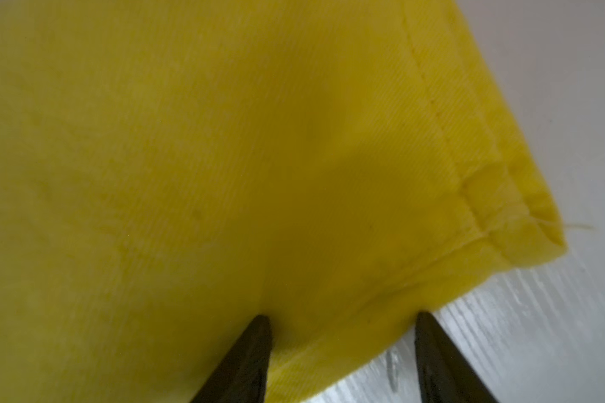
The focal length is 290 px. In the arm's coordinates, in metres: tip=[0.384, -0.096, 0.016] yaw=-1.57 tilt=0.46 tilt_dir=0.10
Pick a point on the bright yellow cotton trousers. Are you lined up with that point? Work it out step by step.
Bright yellow cotton trousers: at (224, 136)
Where the gripper would land: (338, 334)
Error right in the picture ≈ -0.036 m
Error up in the picture ≈ 0.061 m
Picture right, in the arm's axes = (cos(yaw), sin(yaw)) = (cos(-1.57), sin(-1.57)) = (0.001, -1.000)
Picture up, in the arm's axes = (-sin(yaw), cos(yaw)) = (1.000, 0.001)
Move = error right · picture right + error up · picture up = -0.036 · (0.001, -1.000) + 0.061 · (1.000, 0.001) = (0.061, 0.036) m
Target = tip + move = (0.384, -0.096) + (0.061, 0.036) = (0.445, -0.060) m
Distance to move = √(0.061² + 0.036²) = 0.071 m
Lined up (within 0.02 m)? 0.071 ≥ 0.02, so no
